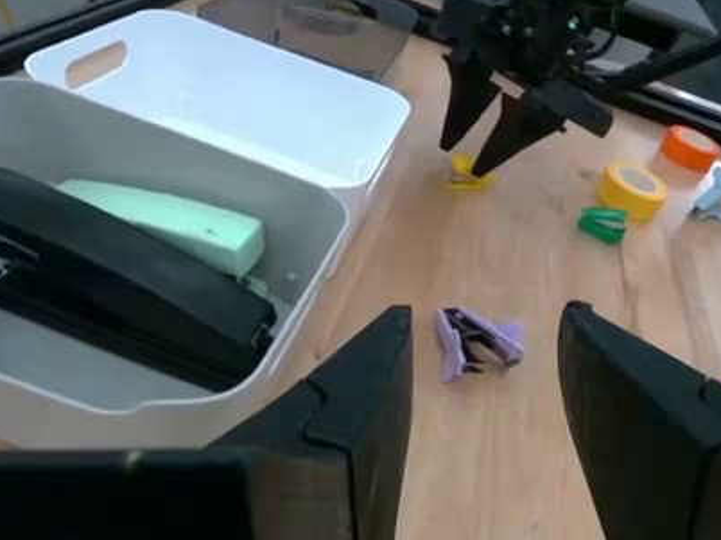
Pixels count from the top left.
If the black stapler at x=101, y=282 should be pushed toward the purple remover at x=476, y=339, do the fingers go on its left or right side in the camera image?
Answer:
left
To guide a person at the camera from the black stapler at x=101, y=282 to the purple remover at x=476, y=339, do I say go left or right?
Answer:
right
